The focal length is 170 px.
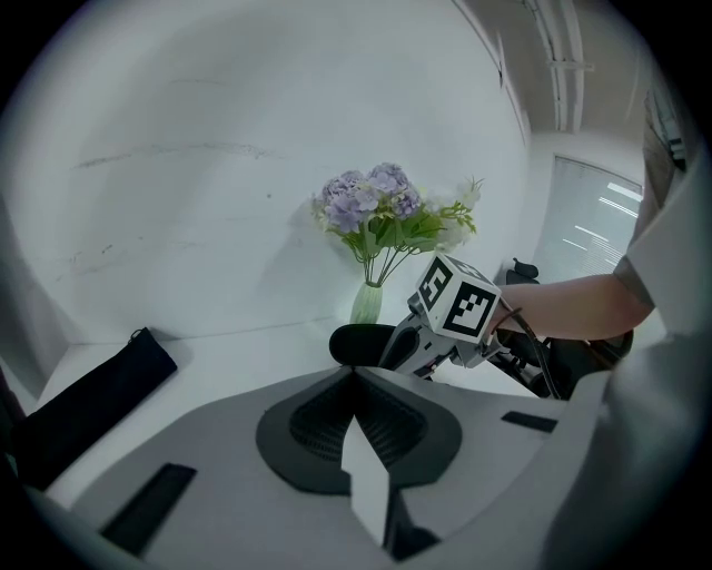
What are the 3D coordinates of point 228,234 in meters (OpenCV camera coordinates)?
(-0.192, -0.075, 0.215)

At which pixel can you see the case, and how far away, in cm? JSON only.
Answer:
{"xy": [357, 342], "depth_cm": 30.2}

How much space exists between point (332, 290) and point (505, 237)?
59.58 inches

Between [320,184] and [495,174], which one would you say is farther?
[495,174]

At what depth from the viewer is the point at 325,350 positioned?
0.310 m

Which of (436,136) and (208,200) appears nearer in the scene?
(208,200)

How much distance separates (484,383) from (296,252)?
0.470 metres

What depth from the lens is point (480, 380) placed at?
0.285 m

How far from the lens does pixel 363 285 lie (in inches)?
12.43

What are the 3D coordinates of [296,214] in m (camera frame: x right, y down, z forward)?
(-0.097, -0.115, 0.259)

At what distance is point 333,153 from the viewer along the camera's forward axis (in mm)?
242

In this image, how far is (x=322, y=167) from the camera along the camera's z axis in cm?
24.5

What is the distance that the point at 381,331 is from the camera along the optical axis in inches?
12.23

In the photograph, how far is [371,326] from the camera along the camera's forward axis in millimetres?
307

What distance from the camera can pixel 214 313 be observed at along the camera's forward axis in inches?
9.64

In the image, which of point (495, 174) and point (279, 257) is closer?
point (279, 257)

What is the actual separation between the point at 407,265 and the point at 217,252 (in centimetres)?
44.6

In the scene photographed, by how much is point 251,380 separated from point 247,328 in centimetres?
11.4
